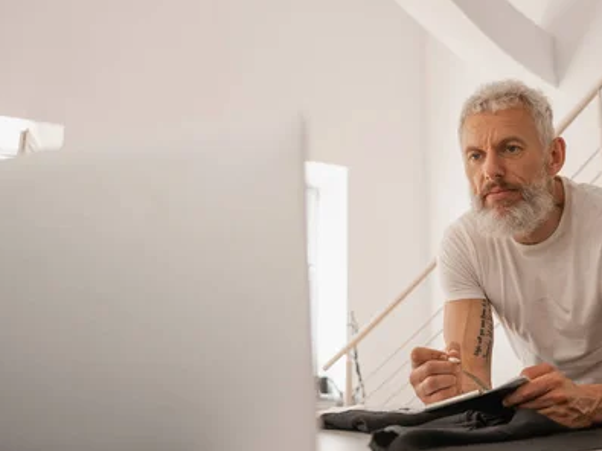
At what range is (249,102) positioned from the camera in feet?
14.4

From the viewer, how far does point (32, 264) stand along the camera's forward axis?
619mm

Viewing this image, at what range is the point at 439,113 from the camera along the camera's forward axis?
4794mm

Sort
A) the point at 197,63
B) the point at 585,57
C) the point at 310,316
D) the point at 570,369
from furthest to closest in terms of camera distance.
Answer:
1. the point at 197,63
2. the point at 585,57
3. the point at 570,369
4. the point at 310,316

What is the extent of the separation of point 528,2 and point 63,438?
408cm

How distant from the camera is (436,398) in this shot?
117 centimetres

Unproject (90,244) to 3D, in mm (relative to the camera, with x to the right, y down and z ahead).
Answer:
(-180, 16, 586)

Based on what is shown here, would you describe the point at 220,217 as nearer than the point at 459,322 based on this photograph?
Yes

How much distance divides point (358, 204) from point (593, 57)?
6.01ft

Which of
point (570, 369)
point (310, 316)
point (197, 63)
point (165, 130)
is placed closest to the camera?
point (310, 316)

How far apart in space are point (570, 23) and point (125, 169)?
11.9 ft

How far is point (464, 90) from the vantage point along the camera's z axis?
4498mm

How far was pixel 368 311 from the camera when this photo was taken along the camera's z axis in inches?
175

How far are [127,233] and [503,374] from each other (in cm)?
369

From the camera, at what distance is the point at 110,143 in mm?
594

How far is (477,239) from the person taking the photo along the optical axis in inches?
64.0

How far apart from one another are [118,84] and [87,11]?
0.49 m

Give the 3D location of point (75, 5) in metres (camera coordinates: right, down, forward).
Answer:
(-1.35, -1.33, 4.06)

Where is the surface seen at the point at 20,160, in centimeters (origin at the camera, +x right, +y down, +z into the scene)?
(-26, -6, 65)

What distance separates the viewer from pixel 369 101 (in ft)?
15.7

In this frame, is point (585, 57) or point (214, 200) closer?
point (214, 200)

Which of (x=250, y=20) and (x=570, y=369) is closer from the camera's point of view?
(x=570, y=369)

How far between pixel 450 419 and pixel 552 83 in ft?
9.90
